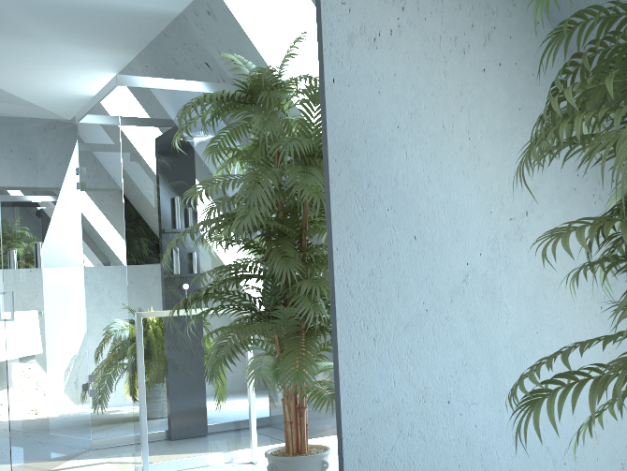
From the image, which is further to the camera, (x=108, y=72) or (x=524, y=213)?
(x=524, y=213)

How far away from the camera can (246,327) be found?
227cm

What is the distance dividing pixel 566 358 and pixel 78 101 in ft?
4.36

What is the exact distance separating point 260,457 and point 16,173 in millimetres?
971

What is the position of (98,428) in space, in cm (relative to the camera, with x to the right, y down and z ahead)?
(-53, 48, 207)

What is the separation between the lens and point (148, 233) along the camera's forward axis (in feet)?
7.11

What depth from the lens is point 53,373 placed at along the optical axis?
2.03 meters

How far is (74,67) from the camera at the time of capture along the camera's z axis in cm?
212

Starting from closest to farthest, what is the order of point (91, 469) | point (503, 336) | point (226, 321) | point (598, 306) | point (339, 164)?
point (91, 469)
point (226, 321)
point (339, 164)
point (503, 336)
point (598, 306)

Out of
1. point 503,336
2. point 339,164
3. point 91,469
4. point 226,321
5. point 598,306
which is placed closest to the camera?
point 91,469

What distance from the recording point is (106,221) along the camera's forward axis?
212cm

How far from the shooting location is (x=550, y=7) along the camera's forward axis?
111 inches

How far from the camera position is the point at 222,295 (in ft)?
7.37

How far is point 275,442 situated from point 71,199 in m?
0.85

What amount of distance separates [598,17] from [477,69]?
88 centimetres

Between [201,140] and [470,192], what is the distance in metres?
0.90

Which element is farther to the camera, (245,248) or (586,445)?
(586,445)

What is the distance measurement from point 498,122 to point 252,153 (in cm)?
88

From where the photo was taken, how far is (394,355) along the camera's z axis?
2462 millimetres

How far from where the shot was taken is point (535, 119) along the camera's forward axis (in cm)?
279

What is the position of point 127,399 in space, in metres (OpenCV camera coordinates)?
(-0.47, 0.42, 2.11)

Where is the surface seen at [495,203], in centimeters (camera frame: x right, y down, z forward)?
(59, -10, 269)

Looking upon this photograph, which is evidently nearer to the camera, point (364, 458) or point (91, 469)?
point (91, 469)
